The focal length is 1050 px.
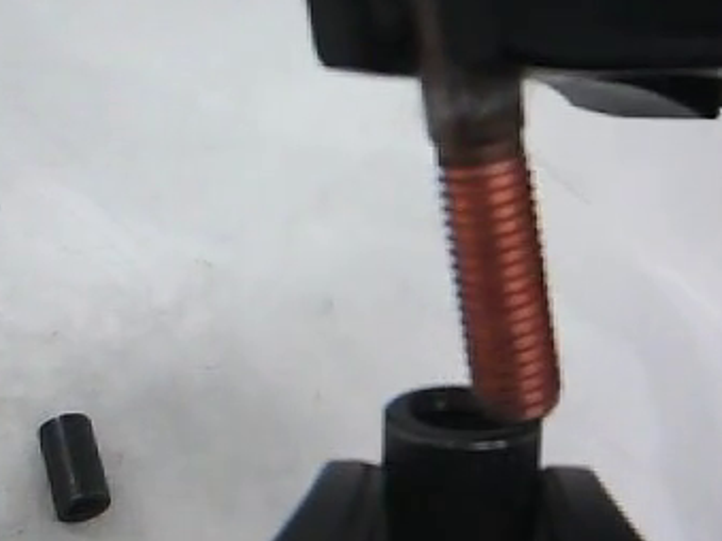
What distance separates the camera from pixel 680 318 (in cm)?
71.3

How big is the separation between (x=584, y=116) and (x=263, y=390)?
0.38m

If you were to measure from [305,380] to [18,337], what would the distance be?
0.408ft

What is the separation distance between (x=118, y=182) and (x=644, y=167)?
1.269 ft

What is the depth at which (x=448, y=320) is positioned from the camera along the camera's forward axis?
1.852ft

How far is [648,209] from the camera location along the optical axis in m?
0.74

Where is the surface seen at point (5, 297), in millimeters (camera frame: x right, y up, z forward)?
(-136, -10, 421)

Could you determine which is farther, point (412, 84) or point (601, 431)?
point (412, 84)

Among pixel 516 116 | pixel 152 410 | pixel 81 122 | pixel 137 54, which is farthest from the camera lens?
pixel 137 54

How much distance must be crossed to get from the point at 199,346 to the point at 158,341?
0.060 feet

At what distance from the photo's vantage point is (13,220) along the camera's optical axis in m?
0.45

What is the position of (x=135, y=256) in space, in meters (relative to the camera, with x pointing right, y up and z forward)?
(-0.099, 0.006, 0.473)

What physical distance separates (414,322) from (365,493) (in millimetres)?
442

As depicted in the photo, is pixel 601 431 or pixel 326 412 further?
pixel 601 431

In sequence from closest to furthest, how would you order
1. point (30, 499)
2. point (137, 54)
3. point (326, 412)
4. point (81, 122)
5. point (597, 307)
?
1. point (30, 499)
2. point (326, 412)
3. point (81, 122)
4. point (137, 54)
5. point (597, 307)

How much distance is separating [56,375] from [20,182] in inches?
4.14

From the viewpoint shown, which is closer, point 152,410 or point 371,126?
point 152,410

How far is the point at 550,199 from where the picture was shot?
0.73 metres

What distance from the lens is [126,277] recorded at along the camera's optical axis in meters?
0.46

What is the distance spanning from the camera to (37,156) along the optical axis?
19.16 inches

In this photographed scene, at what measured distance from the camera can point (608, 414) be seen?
0.58 m

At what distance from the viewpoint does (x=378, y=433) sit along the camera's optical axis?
474mm

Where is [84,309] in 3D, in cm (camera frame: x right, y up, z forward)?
(-11.1, -1.6, 43.6)
